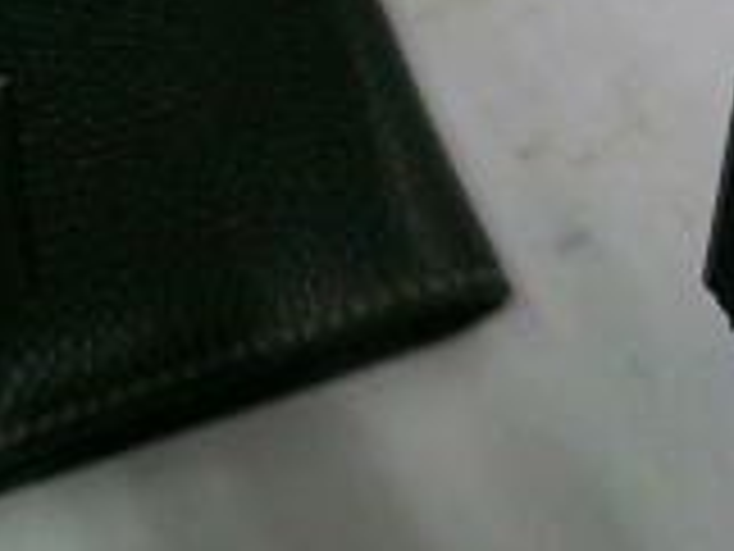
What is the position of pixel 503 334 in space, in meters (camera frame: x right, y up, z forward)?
(0.017, -0.007, 0.131)

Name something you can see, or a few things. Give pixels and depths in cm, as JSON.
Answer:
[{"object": "wallet", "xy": [75, 143], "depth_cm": 13.1}]

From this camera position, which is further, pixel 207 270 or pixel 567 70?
pixel 567 70

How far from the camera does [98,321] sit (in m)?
0.12

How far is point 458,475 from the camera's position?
0.408ft

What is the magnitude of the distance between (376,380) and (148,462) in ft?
0.10

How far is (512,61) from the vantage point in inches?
5.75

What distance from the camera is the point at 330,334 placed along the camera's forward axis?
12.0 cm

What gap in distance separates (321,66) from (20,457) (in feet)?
0.21

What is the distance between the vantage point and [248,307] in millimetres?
120

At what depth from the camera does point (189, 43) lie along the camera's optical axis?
0.14 meters

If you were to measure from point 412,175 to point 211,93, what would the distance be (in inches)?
1.18

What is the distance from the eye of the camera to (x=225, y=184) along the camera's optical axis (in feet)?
0.41

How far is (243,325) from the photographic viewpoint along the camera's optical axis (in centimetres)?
12.0

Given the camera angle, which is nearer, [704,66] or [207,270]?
[207,270]

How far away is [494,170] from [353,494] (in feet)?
0.16

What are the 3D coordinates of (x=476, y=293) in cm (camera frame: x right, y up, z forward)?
(1.3, -0.2, 12.4)
